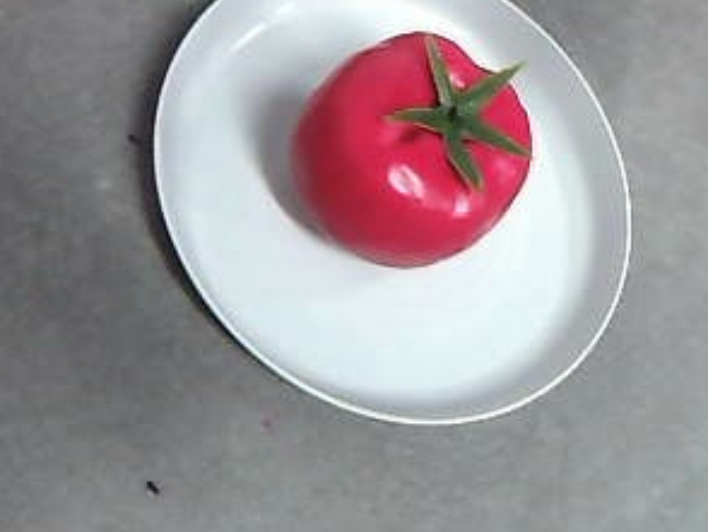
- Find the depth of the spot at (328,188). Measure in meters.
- 0.375 meters
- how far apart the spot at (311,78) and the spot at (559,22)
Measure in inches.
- 4.9 inches
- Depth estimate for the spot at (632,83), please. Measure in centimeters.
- 48.3 centimeters
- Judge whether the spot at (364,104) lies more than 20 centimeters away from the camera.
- yes
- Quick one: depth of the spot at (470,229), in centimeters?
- 38.0 centimeters
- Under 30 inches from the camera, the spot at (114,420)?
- yes
